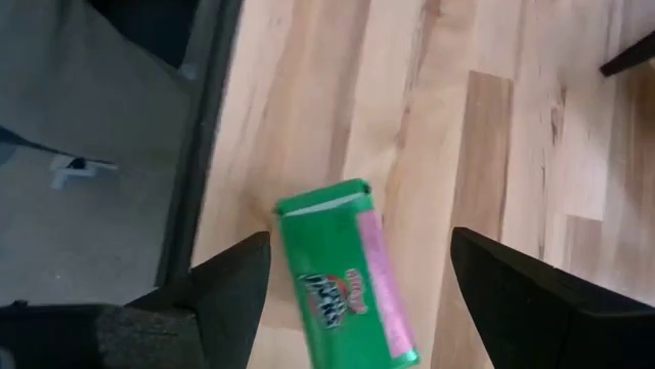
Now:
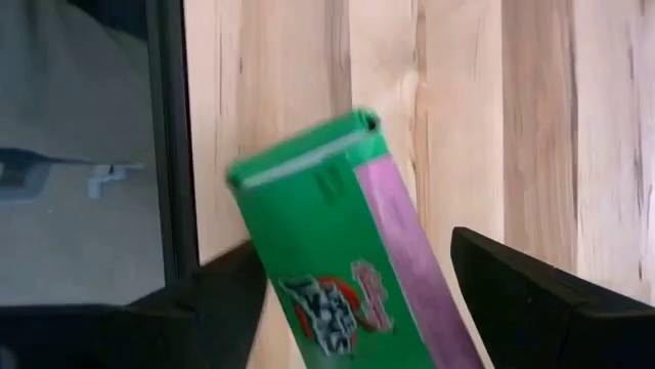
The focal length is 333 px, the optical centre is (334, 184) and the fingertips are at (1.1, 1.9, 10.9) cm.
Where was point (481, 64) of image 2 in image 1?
[444, 153]
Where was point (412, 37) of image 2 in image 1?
[399, 123]
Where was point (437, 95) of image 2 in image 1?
[409, 169]
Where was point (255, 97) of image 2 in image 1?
[271, 139]
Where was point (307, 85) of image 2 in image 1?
[313, 140]
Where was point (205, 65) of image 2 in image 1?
[236, 105]
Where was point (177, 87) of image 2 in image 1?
[210, 118]
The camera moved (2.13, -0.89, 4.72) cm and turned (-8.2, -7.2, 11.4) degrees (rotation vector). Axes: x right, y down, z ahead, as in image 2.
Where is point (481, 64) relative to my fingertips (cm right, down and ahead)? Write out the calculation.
Same point in image 1: (444, 153)
Lens distortion: small, but the parallax is too slight for a reliable depth
Depth by eye ≈ 19.2 cm
Right of the camera = (x - centre x) × depth / focal length = (481 - 334) × 19.2 / 333 = 8.5 cm
Down from the camera = (y - centre y) × depth / focal length = (64 - 184) × 19.2 / 333 = -6.9 cm
From the fingertips = (right, down, depth) - fingertips = (8.5, -6.9, 19.2) - (1.1, 1.9, 10.9) = (7.4, -8.8, 8.3) cm
Between the fingers? no
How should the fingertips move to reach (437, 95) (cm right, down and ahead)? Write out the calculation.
Same point in image 1: (409, 169)
Lens distortion: small, but the parallax is too slight for a reliable depth
Depth by eye ≈ 19.3 cm
Right of the camera = (x - centre x) × depth / focal length = (437 - 334) × 19.3 / 333 = 6.0 cm
Down from the camera = (y - centre y) × depth / focal length = (95 - 184) × 19.3 / 333 = -5.2 cm
From the fingertips = (right, down, depth) - fingertips = (6.0, -5.2, 19.3) - (1.1, 1.9, 10.9) = (4.9, -7.1, 8.4) cm
Between the fingers? no
